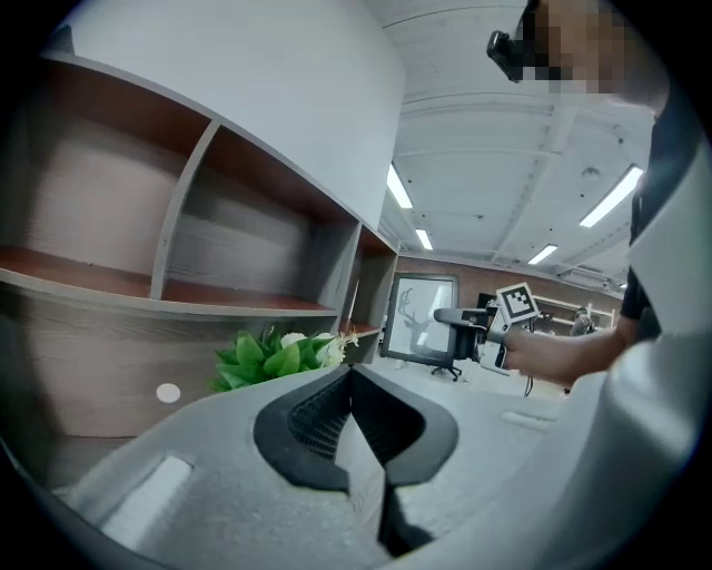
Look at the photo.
Of the shelf at column 224, row 300 and the surface at column 460, row 381, the camera is farther from the surface at column 460, row 381.
Taking depth into account, the surface at column 256, row 300 and the shelf at column 224, row 300 are 60 millimeters apart.
The distance from the surface at column 416, row 245 to the surface at column 454, row 353 is 4802 millimeters.
Of the surface at column 416, row 245 and the surface at column 257, row 305, nearest the camera position is the surface at column 257, row 305.
The distance from the surface at column 257, row 305 to the surface at column 460, row 381 is 3108 millimeters.
A string stretched from the surface at column 279, row 134 to the surface at column 283, row 234 would measure 238 millimeters.
The distance between the lens and the surface at column 256, row 300 is 254 millimeters.
The extra depth of the surface at column 283, row 234 over the surface at column 454, row 353 is 66 millimeters.
